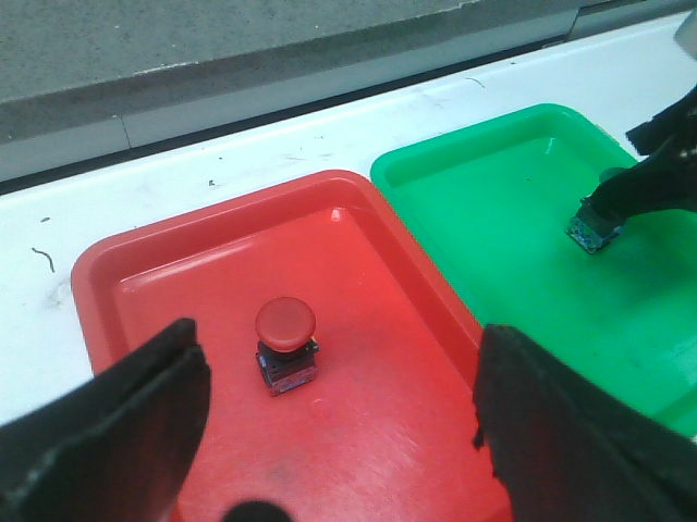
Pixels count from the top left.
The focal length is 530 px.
What would the coordinates of the red button be in the camera's reference frame (x right, y down, z forward), in centimeters? (-3.9, 5.4, 33.8)
